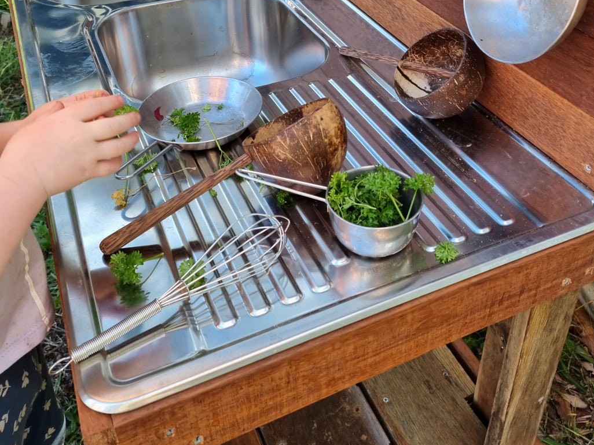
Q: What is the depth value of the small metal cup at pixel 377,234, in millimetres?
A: I'd estimate 917 mm.
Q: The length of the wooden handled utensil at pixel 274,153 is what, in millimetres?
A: 269 mm, roughly.
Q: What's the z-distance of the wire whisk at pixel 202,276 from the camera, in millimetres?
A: 901 mm.
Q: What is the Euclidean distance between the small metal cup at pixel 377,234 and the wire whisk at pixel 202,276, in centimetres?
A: About 16.4 cm apart.
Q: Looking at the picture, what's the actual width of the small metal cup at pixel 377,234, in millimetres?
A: 87 mm, roughly.
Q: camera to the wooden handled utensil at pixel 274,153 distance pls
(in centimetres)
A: It's about 98.3 cm away.
